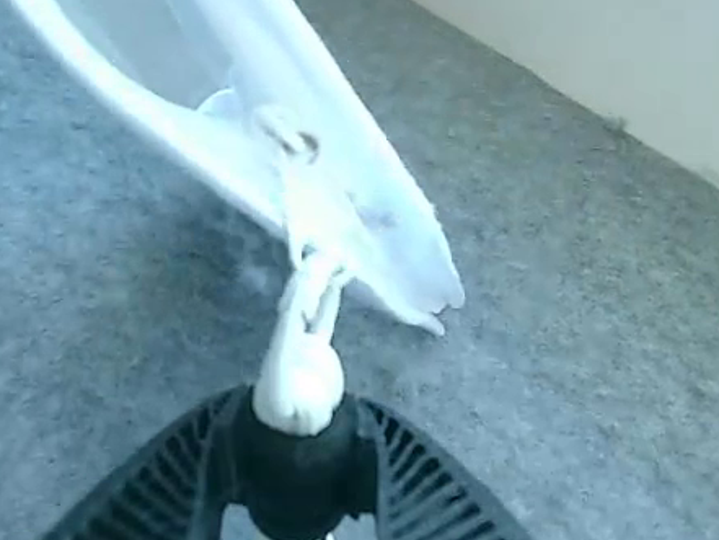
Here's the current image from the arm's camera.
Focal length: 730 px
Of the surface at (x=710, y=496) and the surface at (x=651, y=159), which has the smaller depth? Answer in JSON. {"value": "surface at (x=710, y=496)"}
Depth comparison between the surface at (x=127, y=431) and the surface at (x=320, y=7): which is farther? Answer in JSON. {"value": "surface at (x=320, y=7)"}
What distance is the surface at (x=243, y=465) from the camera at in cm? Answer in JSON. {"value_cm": 11.4}
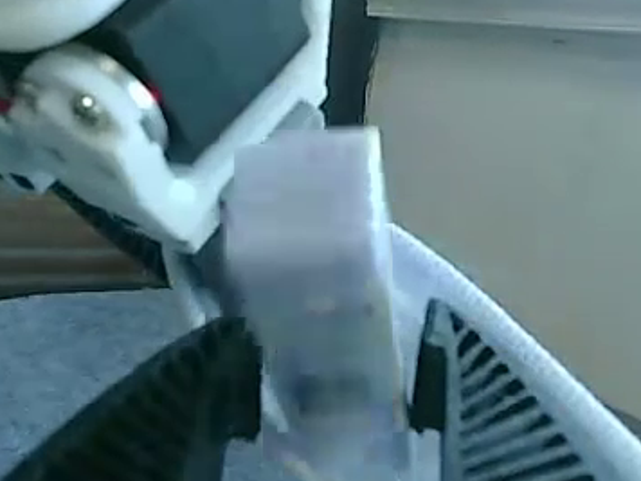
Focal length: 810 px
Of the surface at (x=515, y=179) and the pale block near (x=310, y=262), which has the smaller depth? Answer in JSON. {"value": "pale block near (x=310, y=262)"}
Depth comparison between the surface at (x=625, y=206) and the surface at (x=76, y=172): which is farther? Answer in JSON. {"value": "surface at (x=625, y=206)"}
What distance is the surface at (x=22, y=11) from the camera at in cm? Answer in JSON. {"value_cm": 9.6}
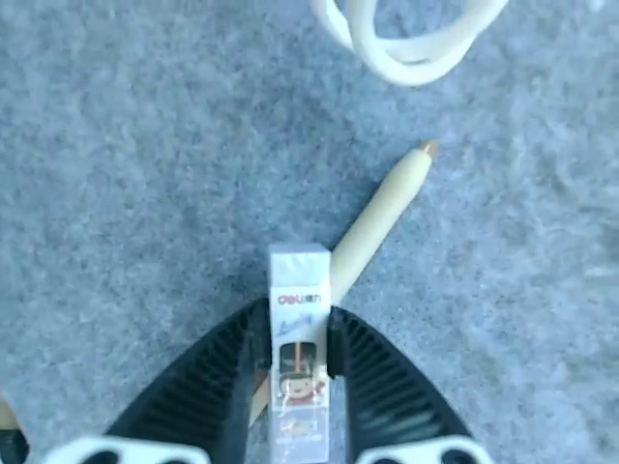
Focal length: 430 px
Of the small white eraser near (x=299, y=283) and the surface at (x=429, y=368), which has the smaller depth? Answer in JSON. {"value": "small white eraser near (x=299, y=283)"}
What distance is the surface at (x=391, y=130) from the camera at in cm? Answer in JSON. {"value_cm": 14.3}
